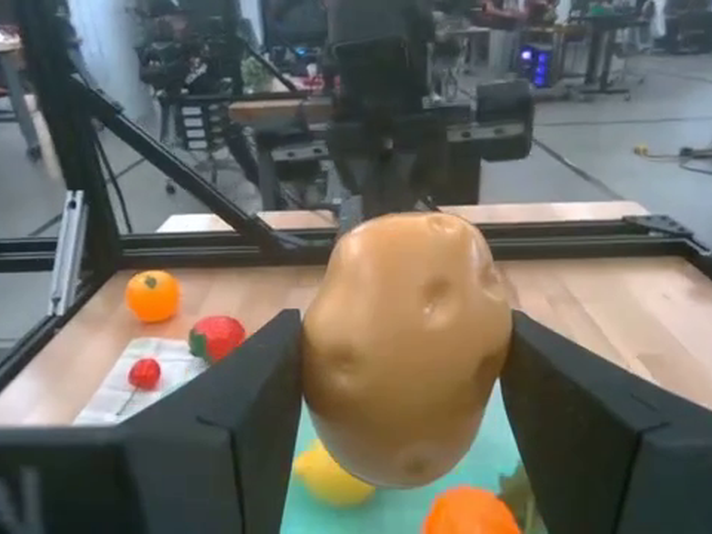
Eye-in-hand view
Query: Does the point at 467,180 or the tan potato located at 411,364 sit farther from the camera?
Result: The point at 467,180.
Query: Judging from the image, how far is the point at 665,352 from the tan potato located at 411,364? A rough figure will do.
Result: 436 mm.
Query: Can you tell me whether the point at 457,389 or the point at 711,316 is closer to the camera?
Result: The point at 457,389.
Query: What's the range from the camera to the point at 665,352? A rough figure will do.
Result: 430 mm.
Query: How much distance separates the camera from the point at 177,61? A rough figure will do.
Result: 1883 mm.
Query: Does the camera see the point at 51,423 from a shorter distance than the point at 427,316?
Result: No.
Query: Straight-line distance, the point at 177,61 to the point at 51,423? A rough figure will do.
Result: 1836 mm.
